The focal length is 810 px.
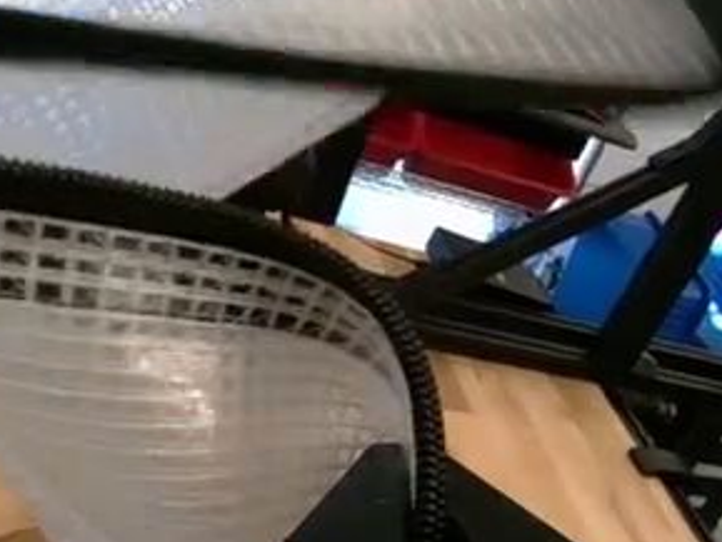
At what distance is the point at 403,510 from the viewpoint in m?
0.08

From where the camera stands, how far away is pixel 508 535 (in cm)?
7.6

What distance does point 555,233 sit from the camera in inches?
24.95

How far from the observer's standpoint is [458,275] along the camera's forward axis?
659 mm

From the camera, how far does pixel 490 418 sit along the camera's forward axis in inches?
24.23

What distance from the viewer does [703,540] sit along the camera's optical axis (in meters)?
0.58

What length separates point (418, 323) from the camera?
66.8cm

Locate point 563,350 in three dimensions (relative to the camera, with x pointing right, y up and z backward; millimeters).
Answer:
(177, -71, -713)

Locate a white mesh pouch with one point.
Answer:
(151,288)

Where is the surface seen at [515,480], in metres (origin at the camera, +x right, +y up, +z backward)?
(0.108, -0.148, -0.560)

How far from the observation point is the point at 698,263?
26.40 inches
